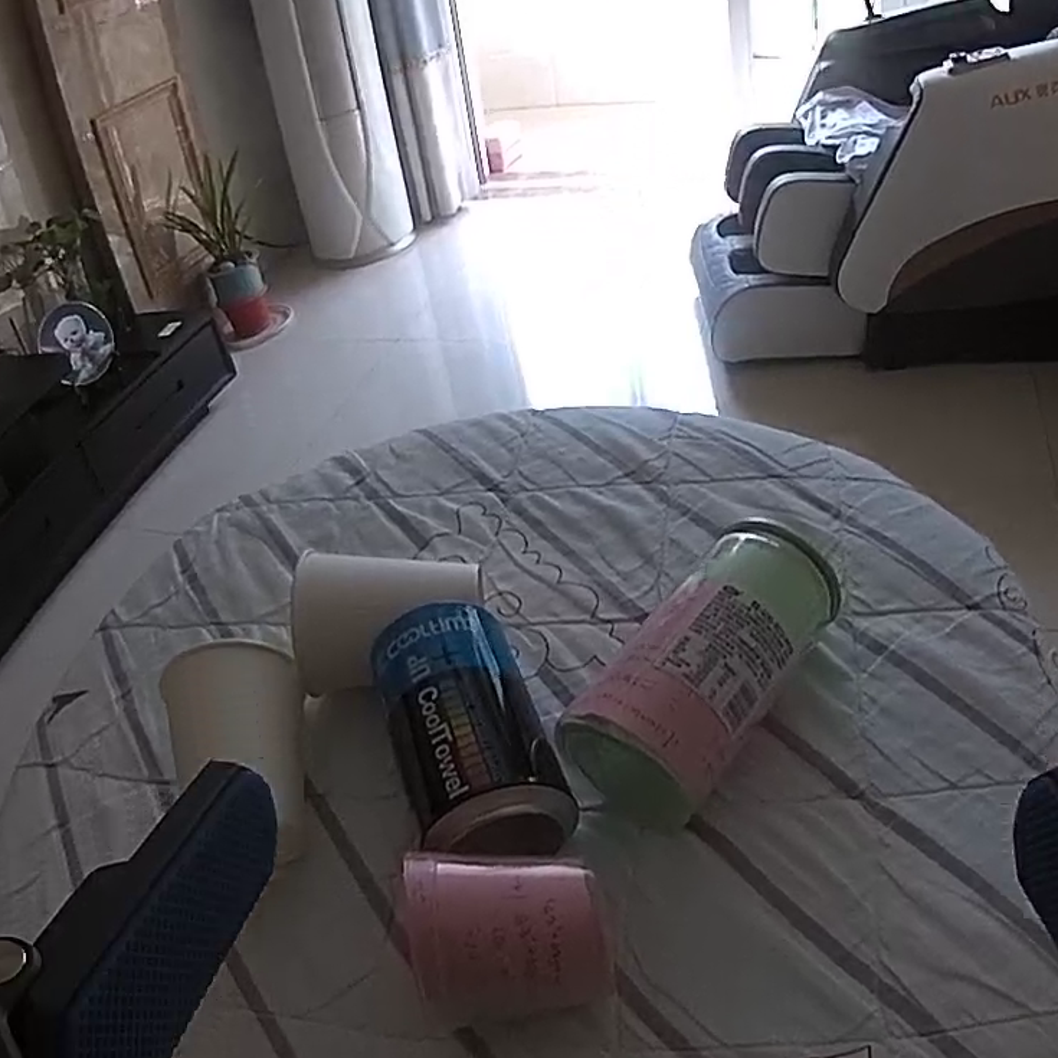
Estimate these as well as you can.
The true length of the pink-green canister, not its pixel size, is 15 centimetres.
The pink-green canister is approximately 6 centimetres in width.
Looking through the camera, the white paper cup at x=235, y=695 is about 36 centimetres away.
The estimated distance from the pink cup at x=498, y=936 to the pink-green canister at x=667, y=716 is 11 centimetres.
From the lens, the pink cup at x=498, y=936 is about 27 centimetres away.
